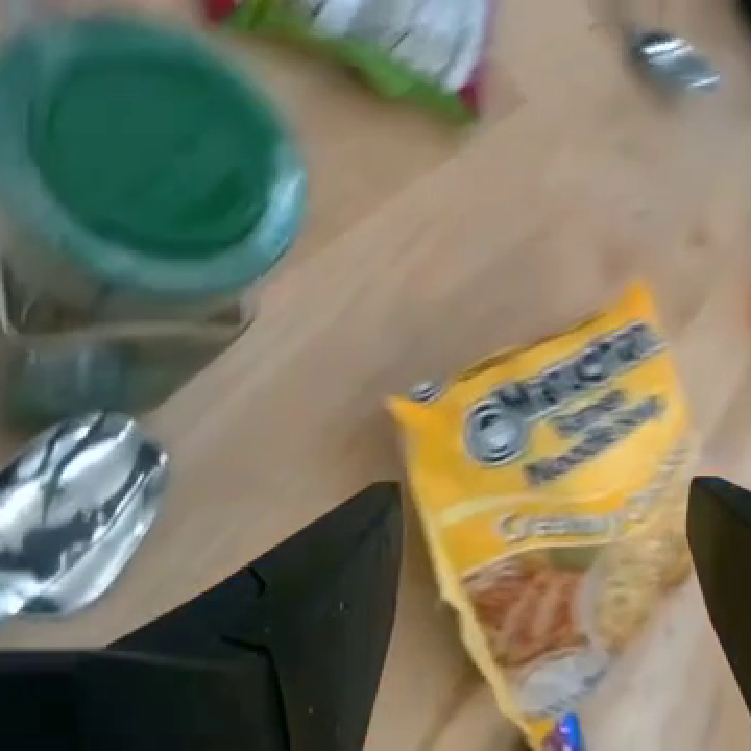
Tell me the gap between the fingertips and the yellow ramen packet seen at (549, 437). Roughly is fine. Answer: Measured at the fingertips, my distance to the yellow ramen packet seen at (549, 437) is 115mm.
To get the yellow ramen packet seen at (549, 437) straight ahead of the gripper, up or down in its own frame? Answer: In the gripper's own frame, the vertical direction toward the yellow ramen packet seen at (549, 437) is down.
